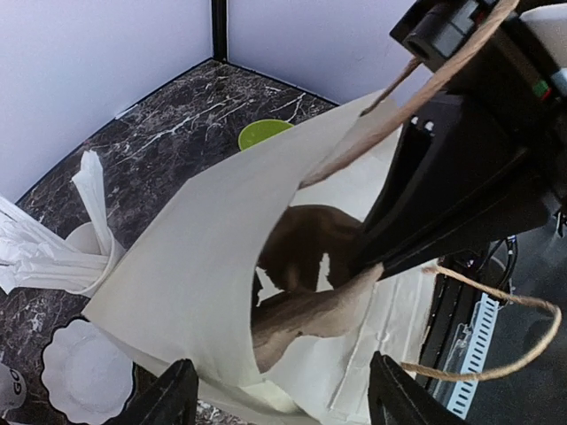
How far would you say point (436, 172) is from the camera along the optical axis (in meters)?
0.080

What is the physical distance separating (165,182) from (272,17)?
1.611 feet

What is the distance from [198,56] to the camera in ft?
2.442

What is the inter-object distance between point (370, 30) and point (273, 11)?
248 mm

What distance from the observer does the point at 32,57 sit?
1.191 feet

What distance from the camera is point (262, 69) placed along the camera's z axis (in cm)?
78.3

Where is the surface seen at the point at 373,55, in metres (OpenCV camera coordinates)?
(0.214, -0.349, 0.585)

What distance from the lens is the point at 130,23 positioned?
0.507m

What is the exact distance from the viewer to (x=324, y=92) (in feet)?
2.400

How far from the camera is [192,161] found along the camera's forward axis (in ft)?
1.728

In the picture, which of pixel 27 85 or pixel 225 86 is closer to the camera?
pixel 27 85

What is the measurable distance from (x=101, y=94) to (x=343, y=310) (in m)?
0.662

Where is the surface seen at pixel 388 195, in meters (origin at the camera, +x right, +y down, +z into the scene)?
(0.045, -0.008, 0.118)

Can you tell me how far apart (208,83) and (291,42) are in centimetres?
22.9

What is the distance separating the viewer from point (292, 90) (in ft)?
2.215

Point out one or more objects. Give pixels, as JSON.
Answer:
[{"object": "carrier", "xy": [310, 310]}]

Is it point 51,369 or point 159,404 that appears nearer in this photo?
point 159,404

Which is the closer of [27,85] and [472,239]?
[472,239]
